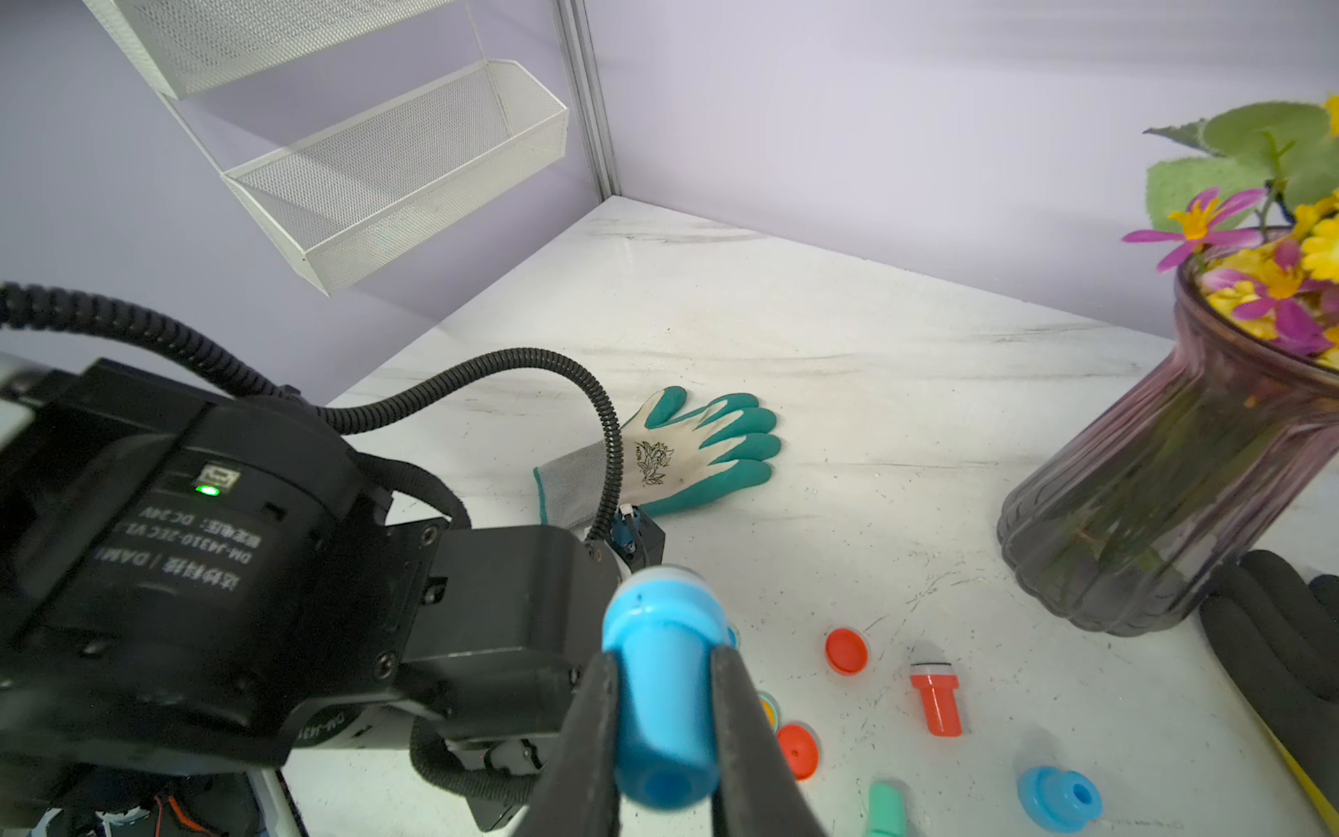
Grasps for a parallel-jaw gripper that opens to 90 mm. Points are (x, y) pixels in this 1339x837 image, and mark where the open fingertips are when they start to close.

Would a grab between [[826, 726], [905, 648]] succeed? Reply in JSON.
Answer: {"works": false, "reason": "misses"}

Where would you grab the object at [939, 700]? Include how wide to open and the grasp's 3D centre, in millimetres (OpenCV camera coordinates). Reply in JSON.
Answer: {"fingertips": [[892, 701], [974, 706]], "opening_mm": 46, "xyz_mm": [167, 170, 288]}

